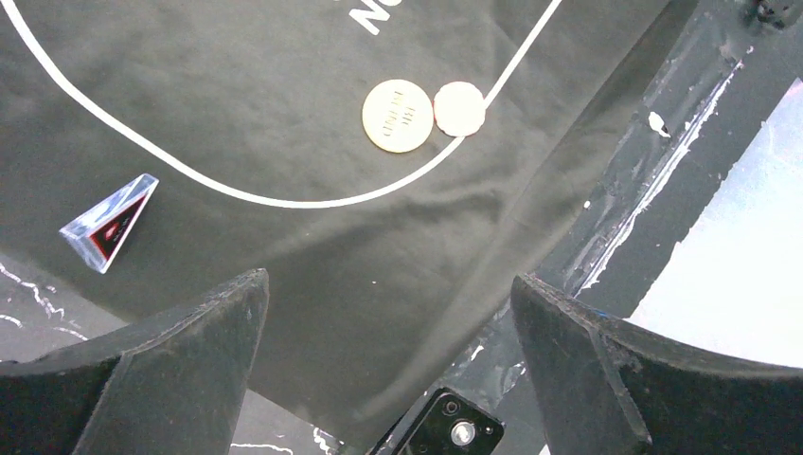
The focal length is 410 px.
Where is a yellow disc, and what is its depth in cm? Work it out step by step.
Pixel: (397, 108)
Endpoints: (397, 80), (397, 152)
Apparent size = 152 − 80 = 72 px
Physical size ≈ 5.1 cm
Depth = focal length × physical size ÷ apparent size = 410 × 5.1 ÷ 72 = 29.0 cm
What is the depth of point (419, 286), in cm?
31.3
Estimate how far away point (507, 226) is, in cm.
32.1
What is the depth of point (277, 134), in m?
0.282
